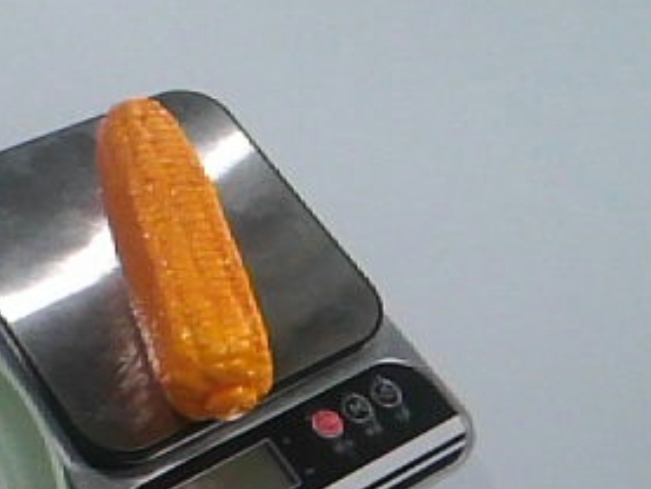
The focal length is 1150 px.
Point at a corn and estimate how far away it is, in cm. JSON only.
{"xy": [196, 304], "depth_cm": 38.1}
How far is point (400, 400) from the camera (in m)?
0.438
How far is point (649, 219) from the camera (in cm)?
54.4
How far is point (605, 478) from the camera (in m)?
0.462
